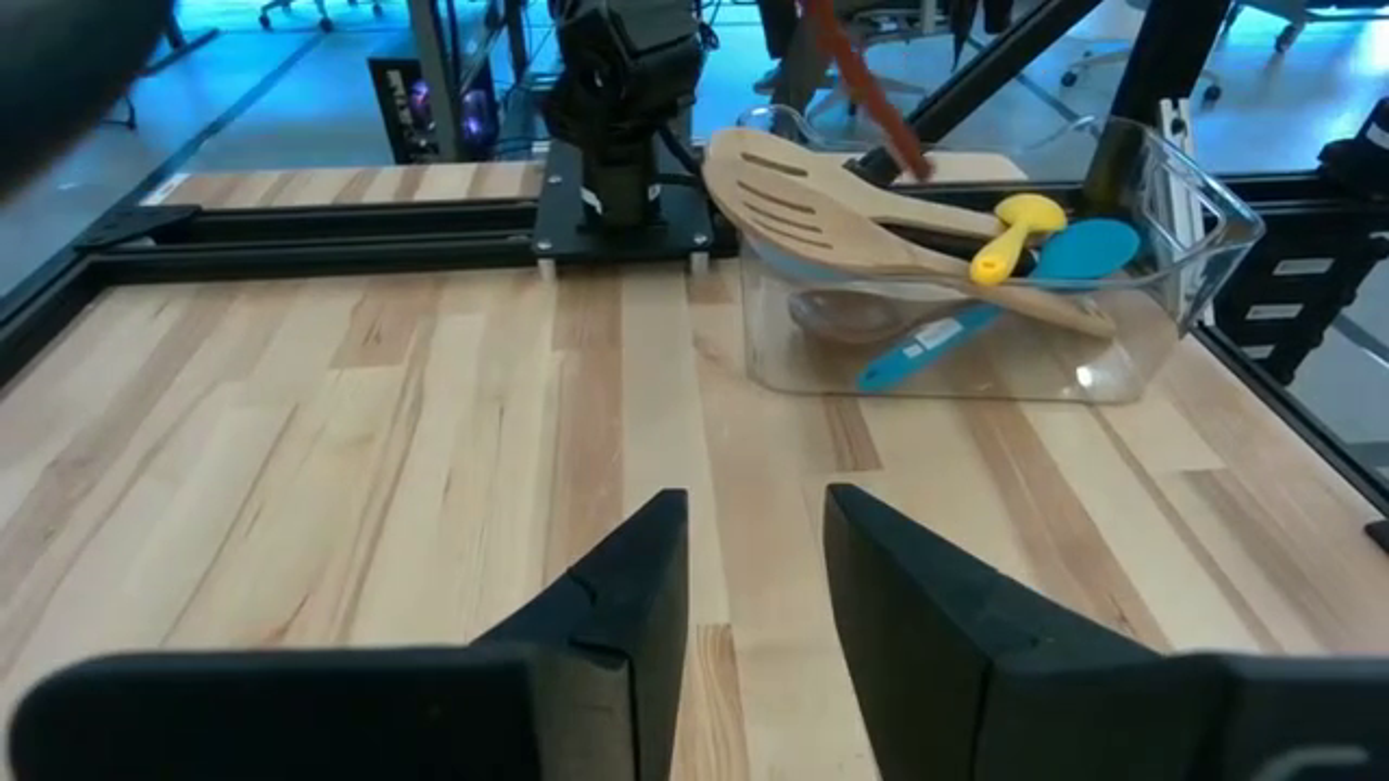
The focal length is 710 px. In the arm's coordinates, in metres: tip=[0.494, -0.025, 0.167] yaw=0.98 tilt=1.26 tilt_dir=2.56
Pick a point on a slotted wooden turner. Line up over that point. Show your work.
Slotted wooden turner: at (793, 194)
Where the gripper would land: below the picture
Error right in the picture ~ 0.032 m
Error up in the picture ~ 0.239 m
Picture right, in the arm's axes = (cos(yaw), sin(yaw)) = (cos(0.98), sin(0.98)) = (0.557, 0.830)
Picture up, in the arm's axes = (-sin(yaw), cos(yaw)) = (-0.830, 0.557)
Move = error right * picture right + error up * picture up = 0.032 * (0.557, 0.830) + 0.239 * (-0.830, 0.557) = (-0.181, 0.160) m
Target = tip + move = (0.494, -0.025) + (-0.181, 0.160) = (0.313, 0.135) m
Distance to move = sqrt((-0.181)**2 + 0.160**2) = 0.242 m
Lined up before the move (within 0.02 m)? 0.242 >= 0.02, so no
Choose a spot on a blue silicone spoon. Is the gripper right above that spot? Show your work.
Blue silicone spoon: at (1086, 252)
Where the gripper would land: below the picture
Error right in the picture ~ 0.220 m
Error up in the picture ~ 0.314 m
Picture right, in the arm's axes = (cos(yaw), sin(yaw)) = (cos(0.98), sin(0.98)) = (0.557, 0.830)
Picture up, in the arm's axes = (-sin(yaw), cos(yaw)) = (-0.830, 0.557)
Move = error right * picture right + error up * picture up = 0.220 * (0.557, 0.830) + 0.314 * (-0.830, 0.557) = (-0.138, 0.357) m
Target = tip + move = (0.494, -0.025) + (-0.138, 0.357) = (0.356, 0.332) m
Distance to move = sqrt((-0.138)**2 + 0.357**2) = 0.383 m
Lined up (within 0.02 m)? 0.383 >= 0.02, so no
